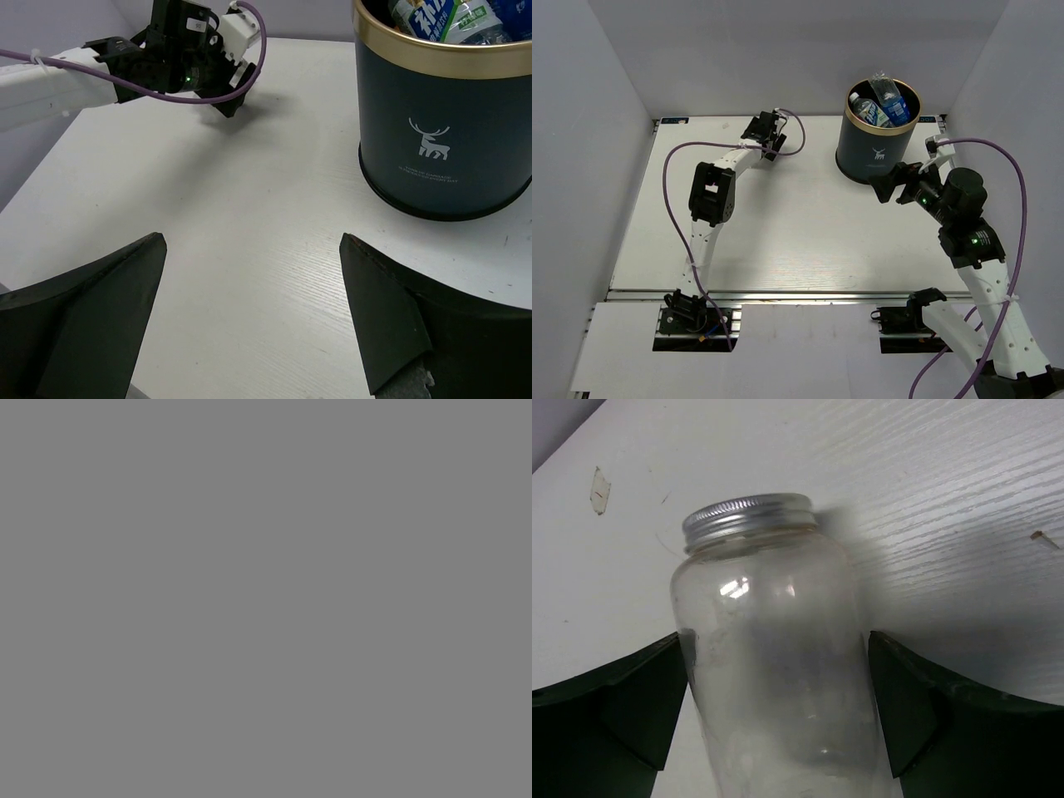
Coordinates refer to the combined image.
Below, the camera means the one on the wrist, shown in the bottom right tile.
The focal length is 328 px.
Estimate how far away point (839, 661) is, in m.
0.126
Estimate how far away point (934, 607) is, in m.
0.136
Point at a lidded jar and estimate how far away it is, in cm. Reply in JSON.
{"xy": [773, 631], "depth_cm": 11.2}
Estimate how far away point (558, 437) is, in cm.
24.8
